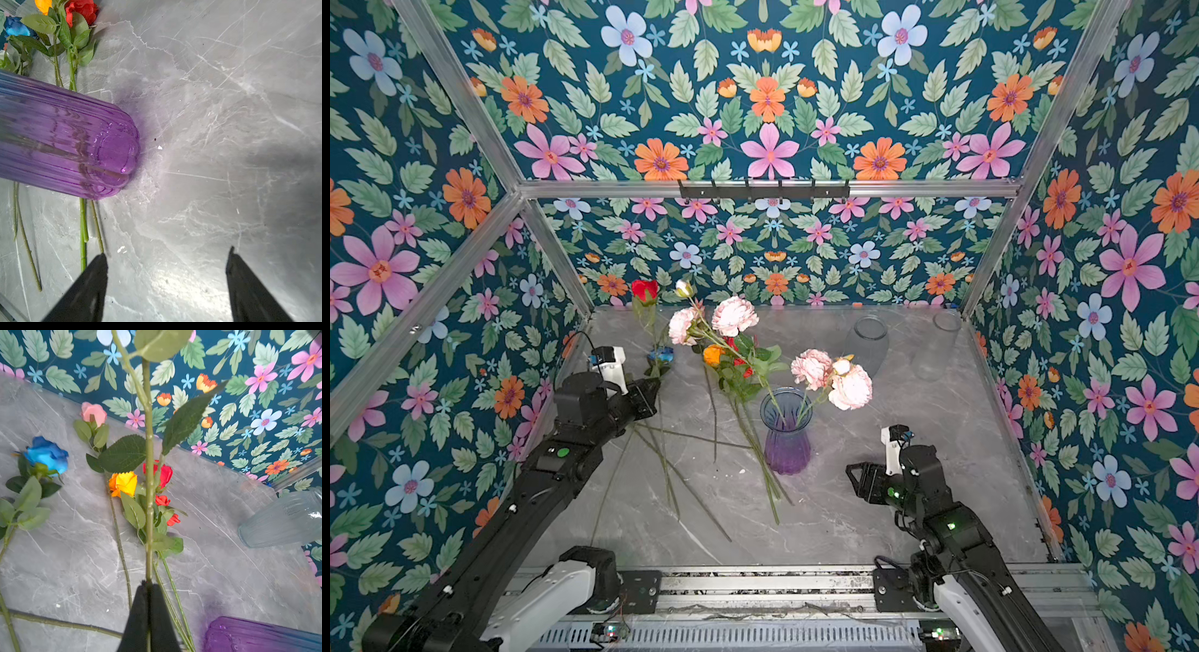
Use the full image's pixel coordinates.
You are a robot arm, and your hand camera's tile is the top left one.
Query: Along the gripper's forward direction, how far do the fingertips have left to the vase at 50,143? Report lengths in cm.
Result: 9.9 centimetres
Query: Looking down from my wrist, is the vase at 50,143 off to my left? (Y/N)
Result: Y
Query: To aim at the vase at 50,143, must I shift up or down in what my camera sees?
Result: Up
